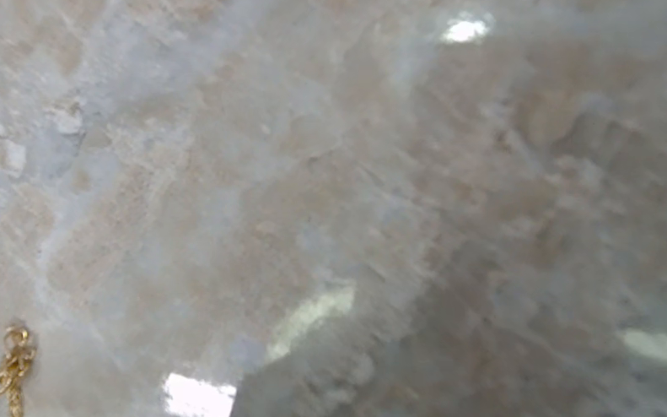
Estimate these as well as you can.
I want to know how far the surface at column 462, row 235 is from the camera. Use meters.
~0.09 meters
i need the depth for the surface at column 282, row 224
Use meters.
~0.10 meters
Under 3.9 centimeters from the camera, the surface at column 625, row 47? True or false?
false
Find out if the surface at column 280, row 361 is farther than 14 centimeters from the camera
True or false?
false
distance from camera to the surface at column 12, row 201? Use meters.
~0.11 meters
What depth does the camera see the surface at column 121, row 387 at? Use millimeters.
~111 millimeters
